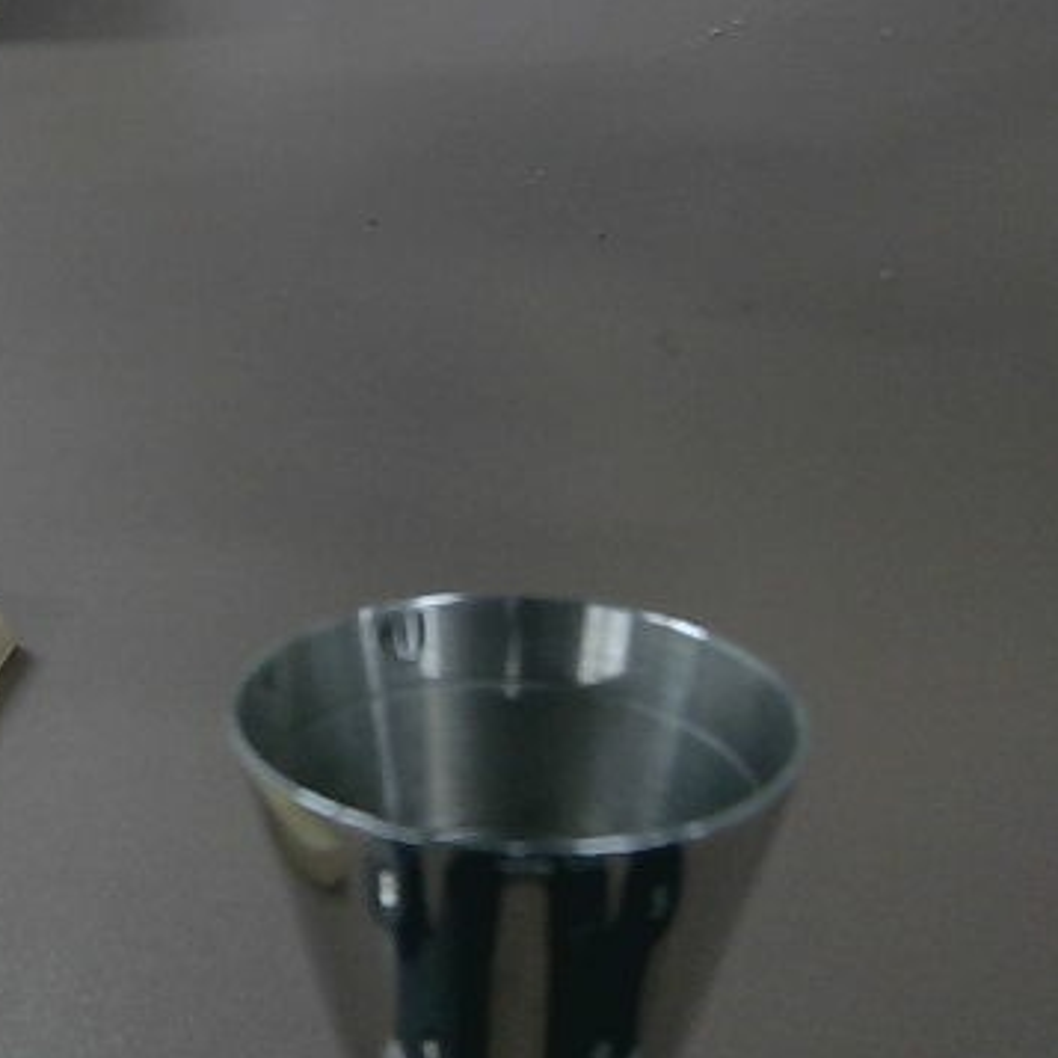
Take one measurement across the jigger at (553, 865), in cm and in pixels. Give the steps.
Real size ≈ 3.9 cm
Edge pixels: (283, 865), (757, 865)
Apparent size = 757 − 283 = 474 px
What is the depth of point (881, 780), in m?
0.317
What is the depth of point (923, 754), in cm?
32.0
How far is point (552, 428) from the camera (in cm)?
43.7
